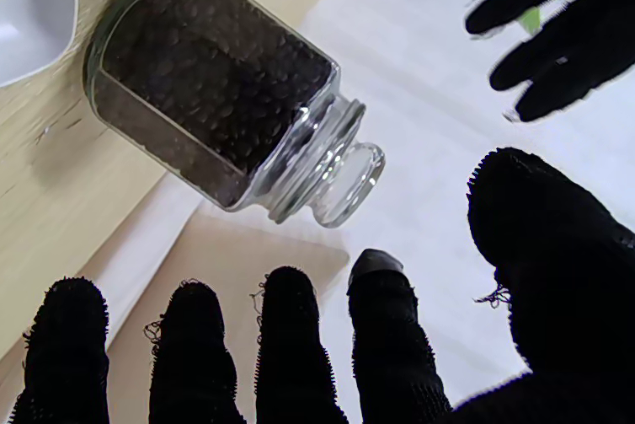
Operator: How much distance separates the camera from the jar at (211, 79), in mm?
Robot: Around 245 mm.
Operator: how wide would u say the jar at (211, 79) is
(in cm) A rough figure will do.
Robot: 11 cm, roughly.
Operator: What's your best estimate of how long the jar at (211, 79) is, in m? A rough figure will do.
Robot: I make the jar at (211, 79) about 0.18 m.
